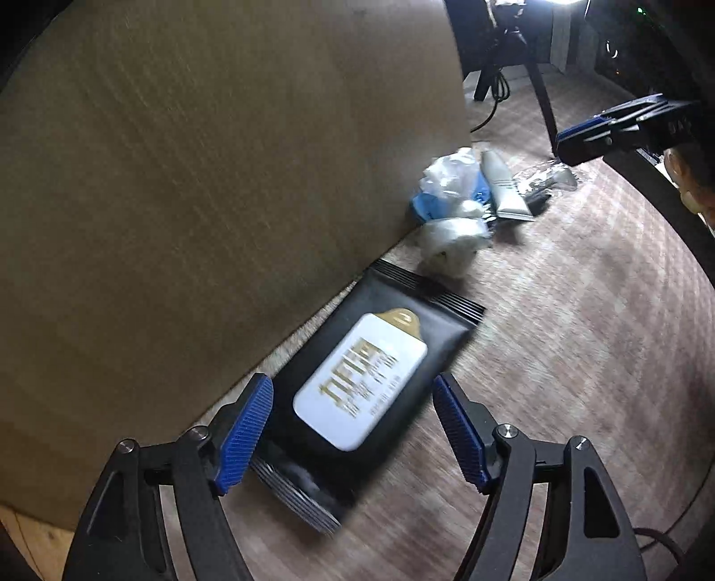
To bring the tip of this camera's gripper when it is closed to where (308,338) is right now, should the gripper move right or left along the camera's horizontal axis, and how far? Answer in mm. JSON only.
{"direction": "left", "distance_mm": 28}

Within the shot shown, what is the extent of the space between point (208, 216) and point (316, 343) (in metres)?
0.09

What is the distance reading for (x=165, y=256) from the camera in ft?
0.30

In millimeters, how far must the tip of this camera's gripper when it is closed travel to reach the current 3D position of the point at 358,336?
27

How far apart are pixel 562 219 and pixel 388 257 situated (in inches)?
6.53

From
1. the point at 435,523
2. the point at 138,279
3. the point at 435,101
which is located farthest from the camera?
the point at 435,101

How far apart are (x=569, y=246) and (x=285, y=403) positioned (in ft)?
0.78

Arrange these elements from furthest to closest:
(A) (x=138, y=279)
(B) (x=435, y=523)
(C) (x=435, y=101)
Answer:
(C) (x=435, y=101) > (B) (x=435, y=523) > (A) (x=138, y=279)

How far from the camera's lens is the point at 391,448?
0.13 metres

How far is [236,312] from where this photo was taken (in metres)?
0.13

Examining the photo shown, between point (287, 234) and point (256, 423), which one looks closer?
point (256, 423)

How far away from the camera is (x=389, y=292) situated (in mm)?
168

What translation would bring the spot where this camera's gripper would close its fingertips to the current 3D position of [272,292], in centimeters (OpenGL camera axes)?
(-4.3, 3.9, -1.1)

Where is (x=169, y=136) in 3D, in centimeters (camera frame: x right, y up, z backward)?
(-6.6, 5.8, -6.9)

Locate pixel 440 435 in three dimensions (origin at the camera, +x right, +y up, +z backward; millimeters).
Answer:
(46, -73, -131)

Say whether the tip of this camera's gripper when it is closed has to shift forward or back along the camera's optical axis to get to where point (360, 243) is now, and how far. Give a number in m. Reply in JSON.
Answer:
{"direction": "forward", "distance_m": 0.038}

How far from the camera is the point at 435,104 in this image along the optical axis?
14.4 cm

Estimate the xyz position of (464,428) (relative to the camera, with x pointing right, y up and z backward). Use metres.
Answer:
(0.035, -0.042, -0.078)

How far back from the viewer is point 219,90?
7.1 centimetres

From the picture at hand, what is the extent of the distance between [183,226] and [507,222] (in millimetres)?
219

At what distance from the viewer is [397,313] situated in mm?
159

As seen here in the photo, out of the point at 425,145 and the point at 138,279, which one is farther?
the point at 425,145

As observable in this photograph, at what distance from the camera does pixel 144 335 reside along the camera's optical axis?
0.318ft

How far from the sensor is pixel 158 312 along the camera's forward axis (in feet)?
0.32

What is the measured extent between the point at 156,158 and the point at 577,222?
0.965 ft

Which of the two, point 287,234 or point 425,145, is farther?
point 425,145

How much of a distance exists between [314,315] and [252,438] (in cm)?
10.0
